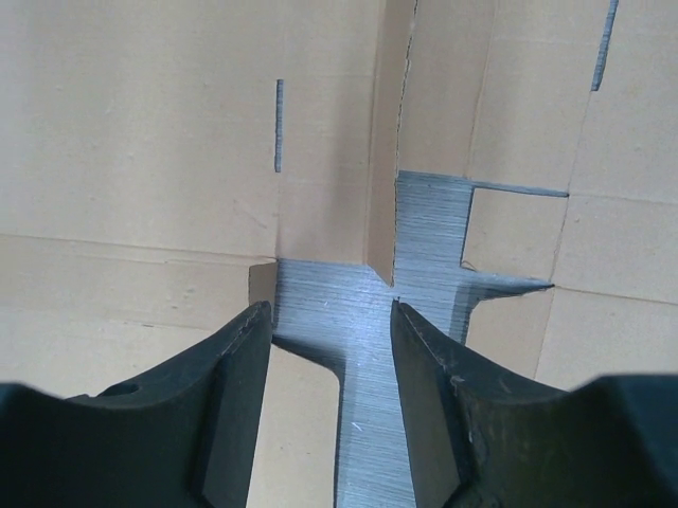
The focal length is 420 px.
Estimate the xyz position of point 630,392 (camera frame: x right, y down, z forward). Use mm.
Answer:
(24, 11, 34)

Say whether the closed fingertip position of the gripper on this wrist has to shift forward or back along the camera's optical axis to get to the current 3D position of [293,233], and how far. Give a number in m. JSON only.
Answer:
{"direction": "forward", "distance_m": 0.141}

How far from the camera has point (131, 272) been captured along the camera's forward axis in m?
0.315

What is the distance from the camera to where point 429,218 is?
0.274 m

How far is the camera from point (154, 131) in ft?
0.958

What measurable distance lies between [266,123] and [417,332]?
0.699 ft

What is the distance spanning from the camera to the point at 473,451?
62 mm

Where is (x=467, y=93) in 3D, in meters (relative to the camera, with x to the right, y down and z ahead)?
(0.082, -0.101, 0.254)

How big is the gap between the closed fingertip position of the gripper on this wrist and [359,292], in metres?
0.144

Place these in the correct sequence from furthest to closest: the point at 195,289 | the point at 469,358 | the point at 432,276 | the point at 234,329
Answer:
the point at 195,289
the point at 432,276
the point at 234,329
the point at 469,358

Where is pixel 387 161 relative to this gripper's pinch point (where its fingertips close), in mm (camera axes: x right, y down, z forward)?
(36, -79, 113)

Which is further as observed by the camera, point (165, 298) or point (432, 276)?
point (165, 298)

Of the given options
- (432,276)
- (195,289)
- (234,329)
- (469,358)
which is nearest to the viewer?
(469,358)

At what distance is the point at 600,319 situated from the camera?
0.878 ft

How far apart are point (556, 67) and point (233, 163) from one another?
0.211 m

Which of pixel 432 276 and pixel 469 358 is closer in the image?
pixel 469 358

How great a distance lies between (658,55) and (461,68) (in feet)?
0.356

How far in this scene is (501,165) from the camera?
10.21 inches

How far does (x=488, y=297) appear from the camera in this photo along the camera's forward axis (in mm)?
279

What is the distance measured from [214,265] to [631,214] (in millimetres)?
277

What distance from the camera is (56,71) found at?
295mm

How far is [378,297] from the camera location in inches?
11.44

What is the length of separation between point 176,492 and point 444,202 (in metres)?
0.238

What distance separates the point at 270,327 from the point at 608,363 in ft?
0.793

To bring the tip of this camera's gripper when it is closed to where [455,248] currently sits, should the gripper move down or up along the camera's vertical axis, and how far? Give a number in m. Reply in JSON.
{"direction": "up", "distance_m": 0.025}

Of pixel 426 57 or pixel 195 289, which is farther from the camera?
pixel 195 289

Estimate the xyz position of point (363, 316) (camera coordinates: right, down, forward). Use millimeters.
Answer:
(22, 41, 295)
